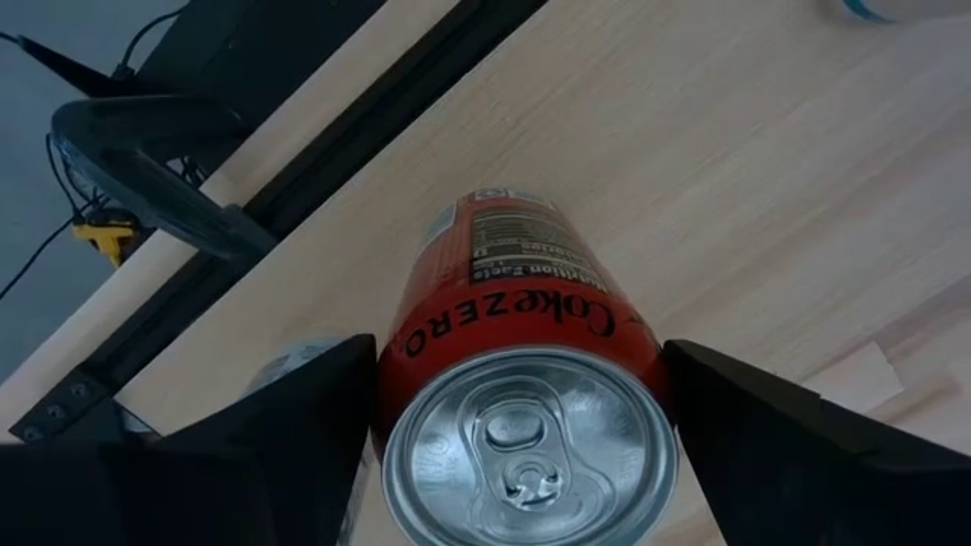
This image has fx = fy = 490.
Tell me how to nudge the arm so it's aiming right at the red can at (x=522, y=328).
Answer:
Roughly 0.2 inches to the left and 0.7 inches up.
